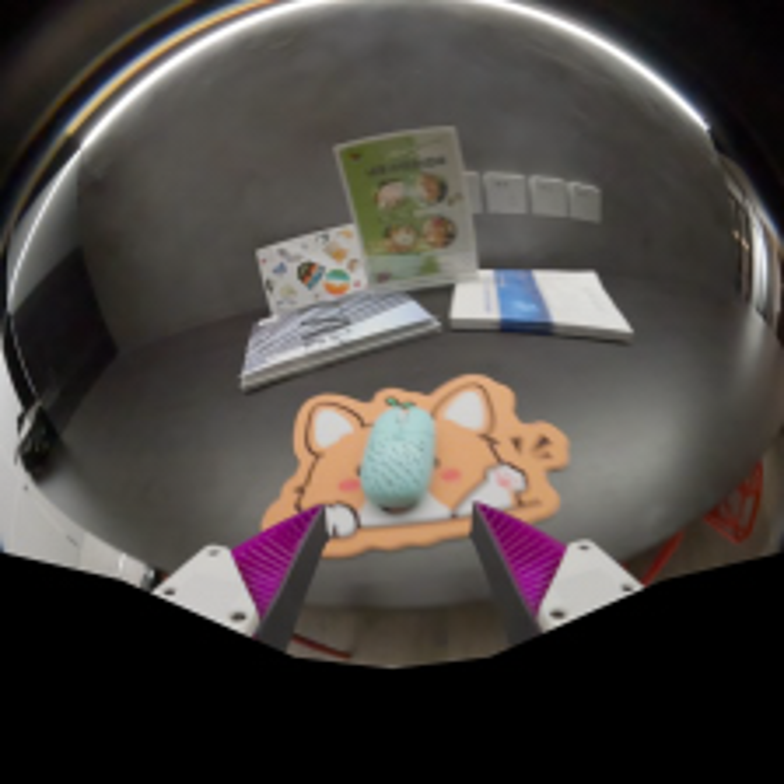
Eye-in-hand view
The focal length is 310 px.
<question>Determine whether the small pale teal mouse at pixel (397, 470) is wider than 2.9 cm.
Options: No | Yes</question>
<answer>Yes</answer>
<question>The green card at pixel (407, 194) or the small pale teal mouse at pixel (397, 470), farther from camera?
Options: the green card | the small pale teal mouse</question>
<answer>the green card</answer>
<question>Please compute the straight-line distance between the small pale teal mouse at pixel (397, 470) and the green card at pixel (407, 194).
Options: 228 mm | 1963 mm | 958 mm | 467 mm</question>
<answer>467 mm</answer>
